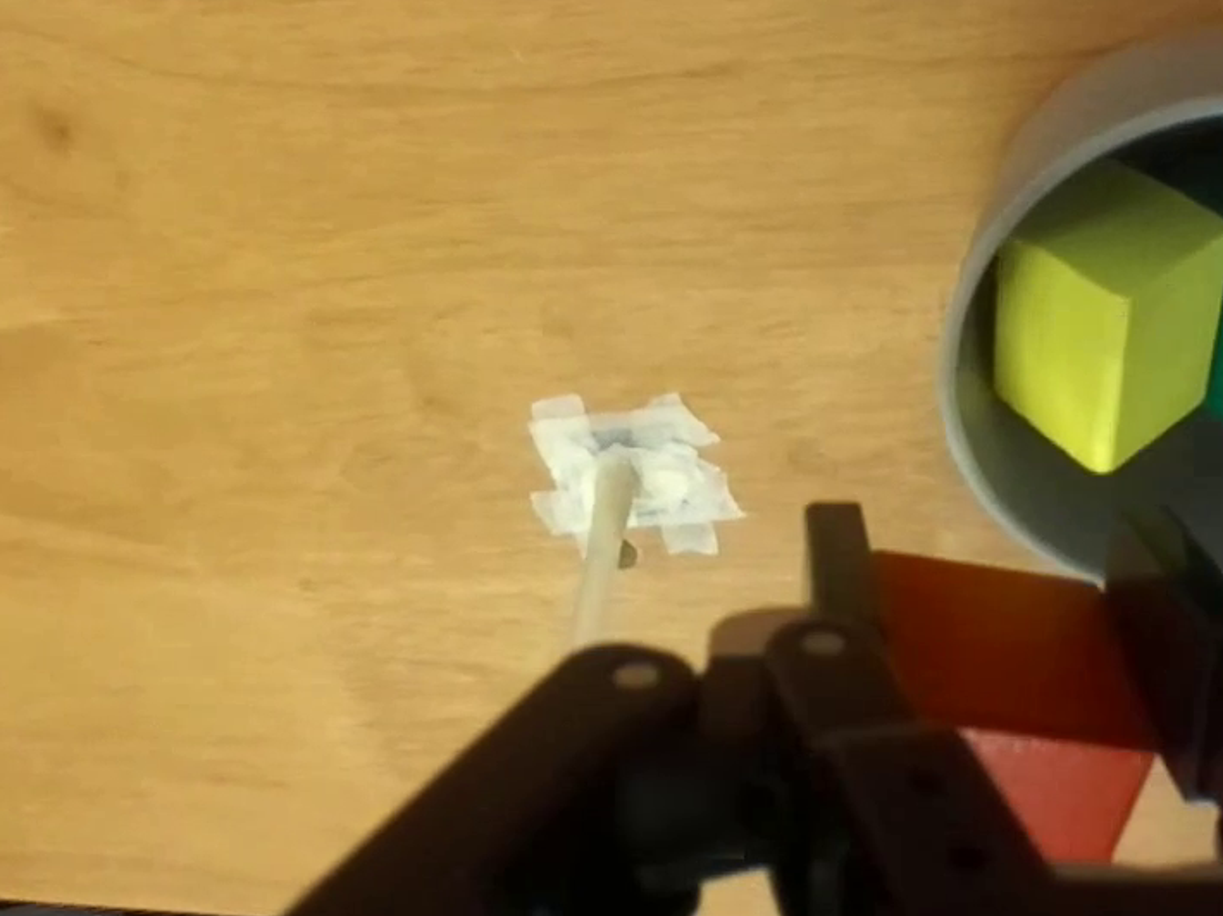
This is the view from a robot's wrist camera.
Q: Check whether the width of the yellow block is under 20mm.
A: No.
